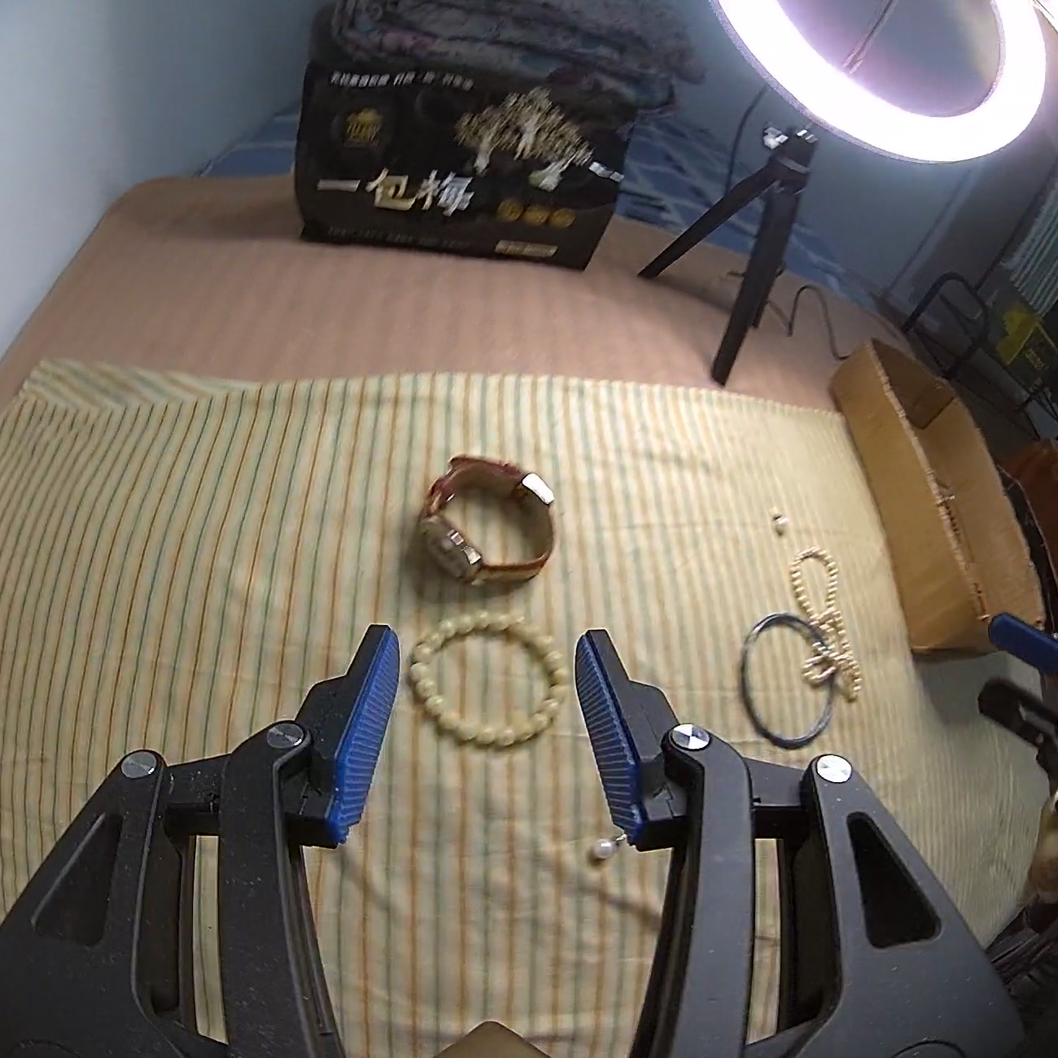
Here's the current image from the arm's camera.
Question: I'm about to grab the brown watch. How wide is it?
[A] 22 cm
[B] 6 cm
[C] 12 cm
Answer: B

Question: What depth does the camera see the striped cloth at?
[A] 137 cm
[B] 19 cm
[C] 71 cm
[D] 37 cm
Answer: B

